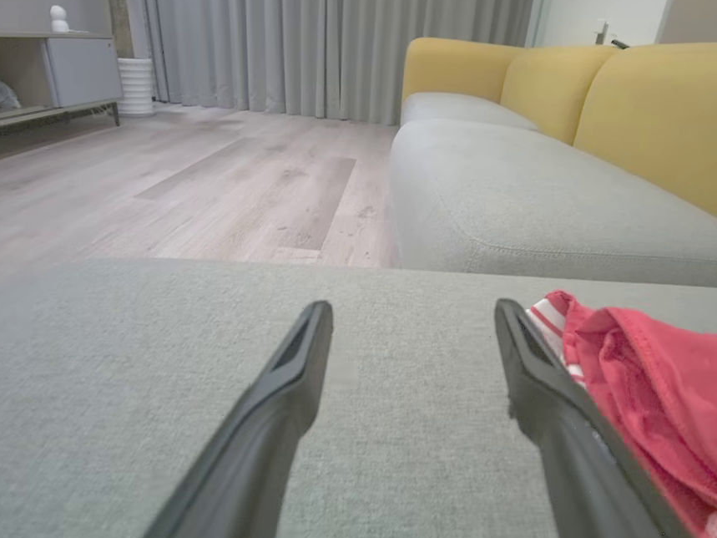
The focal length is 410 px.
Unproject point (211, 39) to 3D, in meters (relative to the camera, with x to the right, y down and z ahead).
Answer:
(-1.140, -1.795, 3.350)

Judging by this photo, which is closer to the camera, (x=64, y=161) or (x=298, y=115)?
(x=64, y=161)

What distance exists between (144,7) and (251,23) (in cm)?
80.9

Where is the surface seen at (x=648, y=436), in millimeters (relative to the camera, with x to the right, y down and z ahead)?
(119, 69, 151)

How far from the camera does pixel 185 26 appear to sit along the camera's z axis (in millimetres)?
3325

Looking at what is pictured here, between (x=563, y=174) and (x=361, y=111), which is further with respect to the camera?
(x=361, y=111)

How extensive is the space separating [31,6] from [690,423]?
3.199 metres

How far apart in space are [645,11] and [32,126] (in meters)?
3.164

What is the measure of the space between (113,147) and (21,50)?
559 mm

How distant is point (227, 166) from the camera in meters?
1.992

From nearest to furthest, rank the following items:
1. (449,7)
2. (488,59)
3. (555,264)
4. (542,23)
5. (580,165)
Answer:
(555,264)
(580,165)
(488,59)
(542,23)
(449,7)

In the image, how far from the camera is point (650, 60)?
1.057m

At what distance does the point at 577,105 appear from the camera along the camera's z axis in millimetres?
1457

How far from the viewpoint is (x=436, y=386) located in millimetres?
227

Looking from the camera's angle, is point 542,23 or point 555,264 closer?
point 555,264

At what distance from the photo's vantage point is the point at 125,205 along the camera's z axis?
58.57 inches

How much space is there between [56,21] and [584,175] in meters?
2.803

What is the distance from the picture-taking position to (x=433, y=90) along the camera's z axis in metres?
2.628

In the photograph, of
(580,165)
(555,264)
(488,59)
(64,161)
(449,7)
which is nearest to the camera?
(555,264)

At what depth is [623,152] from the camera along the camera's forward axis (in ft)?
3.641

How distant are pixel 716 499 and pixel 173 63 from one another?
13.338 feet

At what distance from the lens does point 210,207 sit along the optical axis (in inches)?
59.37

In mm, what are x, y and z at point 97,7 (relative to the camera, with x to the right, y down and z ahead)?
(-1636, -1646, 2724)
